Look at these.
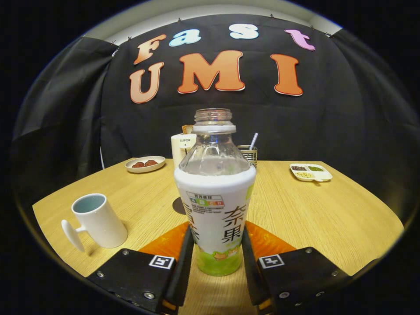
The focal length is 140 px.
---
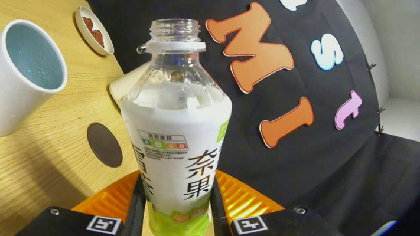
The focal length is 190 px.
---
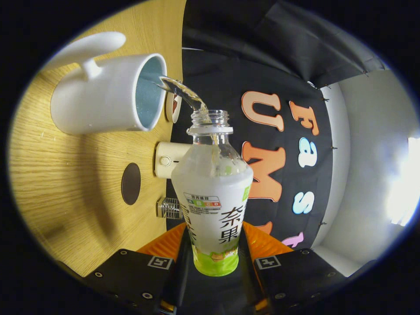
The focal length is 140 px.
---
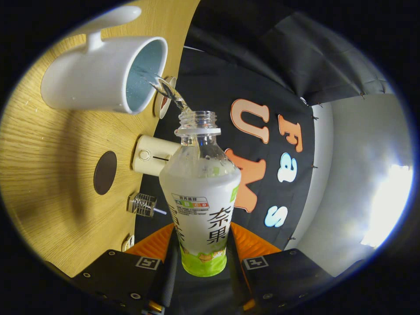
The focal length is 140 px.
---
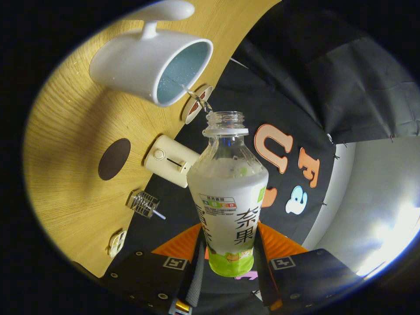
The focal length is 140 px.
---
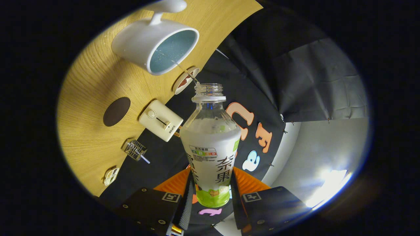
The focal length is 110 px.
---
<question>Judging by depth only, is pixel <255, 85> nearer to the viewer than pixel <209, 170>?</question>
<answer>no</answer>
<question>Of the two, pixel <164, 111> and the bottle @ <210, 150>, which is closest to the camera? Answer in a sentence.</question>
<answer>Of pixel <164, 111> and the bottle @ <210, 150>, the camera is closer to the bottle @ <210, 150>.</answer>
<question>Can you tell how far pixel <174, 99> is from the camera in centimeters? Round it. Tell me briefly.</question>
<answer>Pixel <174, 99> sits 68 centimetres from the camera.</answer>
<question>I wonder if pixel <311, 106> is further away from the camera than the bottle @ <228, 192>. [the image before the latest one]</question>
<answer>yes</answer>
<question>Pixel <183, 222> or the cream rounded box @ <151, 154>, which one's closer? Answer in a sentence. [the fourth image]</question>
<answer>Comparing the cream rounded box @ <151, 154> with pixel <183, 222>, the nearer to the camera is pixel <183, 222>.</answer>
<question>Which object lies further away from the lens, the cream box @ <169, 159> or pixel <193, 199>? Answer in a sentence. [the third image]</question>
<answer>Out of the cream box @ <169, 159> and pixel <193, 199>, the one further from the camera is the cream box @ <169, 159>.</answer>
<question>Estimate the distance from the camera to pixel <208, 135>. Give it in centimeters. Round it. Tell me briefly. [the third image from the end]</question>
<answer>The distance between the lens and pixel <208, 135> is 9 centimetres.</answer>
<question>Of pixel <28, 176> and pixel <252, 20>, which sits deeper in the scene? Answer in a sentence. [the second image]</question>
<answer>Of the two, pixel <28, 176> and pixel <252, 20>, the farther is pixel <252, 20>.</answer>
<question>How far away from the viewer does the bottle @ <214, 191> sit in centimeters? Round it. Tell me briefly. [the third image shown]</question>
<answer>The camera is separated from the bottle @ <214, 191> by 8 centimetres.</answer>
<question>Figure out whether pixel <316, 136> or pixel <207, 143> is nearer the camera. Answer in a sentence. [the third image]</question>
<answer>Comparing pixel <207, 143> with pixel <316, 136>, the nearer to the camera is pixel <207, 143>.</answer>
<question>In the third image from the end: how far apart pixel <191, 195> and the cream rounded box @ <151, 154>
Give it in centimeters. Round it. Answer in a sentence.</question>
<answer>A string stretched from pixel <191, 195> to the cream rounded box @ <151, 154> would measure 36 centimetres.</answer>
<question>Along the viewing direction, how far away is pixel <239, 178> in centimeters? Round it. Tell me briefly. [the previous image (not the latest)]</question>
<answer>From the lens, pixel <239, 178> is about 8 centimetres away.</answer>
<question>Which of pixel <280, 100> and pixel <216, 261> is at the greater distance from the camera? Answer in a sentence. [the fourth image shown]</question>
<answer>Between pixel <280, 100> and pixel <216, 261>, the greater distance from the camera belongs to pixel <280, 100>.</answer>
